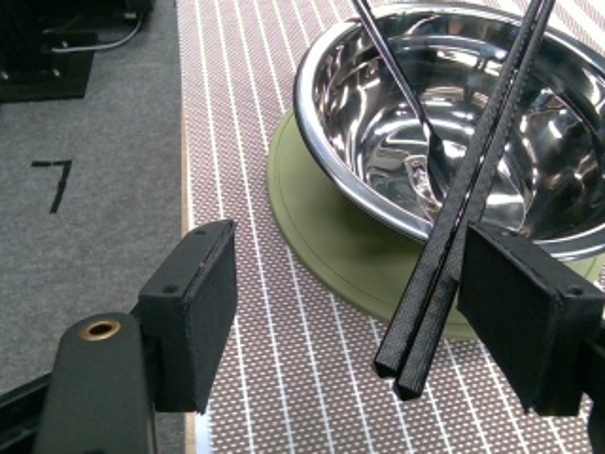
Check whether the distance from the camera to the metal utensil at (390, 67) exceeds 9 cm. Yes.
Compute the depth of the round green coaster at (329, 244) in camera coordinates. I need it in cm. Maybe 17 cm.
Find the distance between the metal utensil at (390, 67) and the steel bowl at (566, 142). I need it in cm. ~8 cm
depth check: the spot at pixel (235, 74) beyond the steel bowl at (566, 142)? Yes.
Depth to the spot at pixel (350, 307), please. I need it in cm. About 16 cm from the camera.
